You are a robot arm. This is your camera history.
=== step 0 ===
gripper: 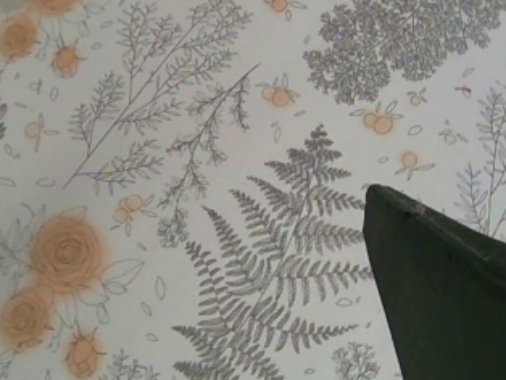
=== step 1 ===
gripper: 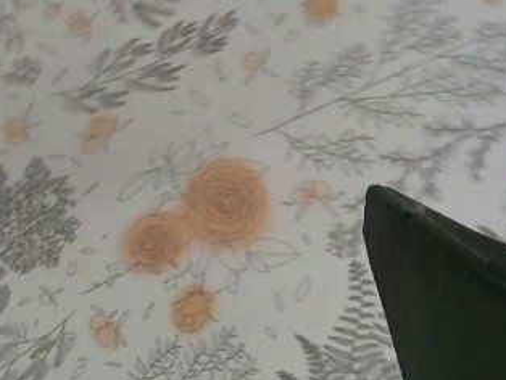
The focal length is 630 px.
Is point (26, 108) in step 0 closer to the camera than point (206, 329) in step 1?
no
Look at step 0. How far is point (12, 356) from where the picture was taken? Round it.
14 inches
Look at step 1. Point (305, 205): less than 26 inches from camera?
yes
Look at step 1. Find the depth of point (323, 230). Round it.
13 inches
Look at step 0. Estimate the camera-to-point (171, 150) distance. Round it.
14 inches
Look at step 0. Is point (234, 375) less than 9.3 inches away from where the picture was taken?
no
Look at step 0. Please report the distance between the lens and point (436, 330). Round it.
5 inches
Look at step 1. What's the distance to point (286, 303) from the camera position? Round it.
13 inches
